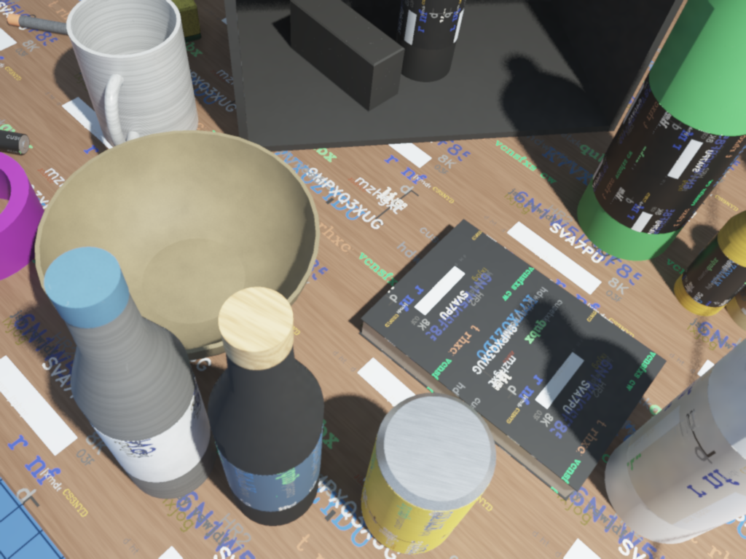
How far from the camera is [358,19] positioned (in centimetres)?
64.7

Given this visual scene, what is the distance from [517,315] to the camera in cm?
53.2

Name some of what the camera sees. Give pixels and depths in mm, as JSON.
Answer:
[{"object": "book", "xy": [514, 354], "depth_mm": 513}]

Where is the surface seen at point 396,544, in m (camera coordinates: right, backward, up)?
(0.015, -0.433, -0.168)

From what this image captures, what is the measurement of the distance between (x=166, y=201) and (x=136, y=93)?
3.55 inches

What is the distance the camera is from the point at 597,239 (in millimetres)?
601

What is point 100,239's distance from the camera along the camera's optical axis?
537 mm

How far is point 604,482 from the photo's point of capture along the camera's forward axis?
1.613 ft

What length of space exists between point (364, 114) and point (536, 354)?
291 mm

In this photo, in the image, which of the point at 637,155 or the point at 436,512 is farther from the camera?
the point at 637,155

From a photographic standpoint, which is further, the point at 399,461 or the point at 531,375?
the point at 531,375

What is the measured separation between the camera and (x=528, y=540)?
46.5 centimetres

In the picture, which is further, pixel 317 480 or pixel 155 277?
pixel 155 277

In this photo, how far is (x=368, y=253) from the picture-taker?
582 mm

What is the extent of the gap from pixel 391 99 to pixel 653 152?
267mm

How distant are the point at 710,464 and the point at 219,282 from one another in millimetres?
368

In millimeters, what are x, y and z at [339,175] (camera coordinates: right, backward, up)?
(-30, -626, 96)

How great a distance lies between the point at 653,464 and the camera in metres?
0.42
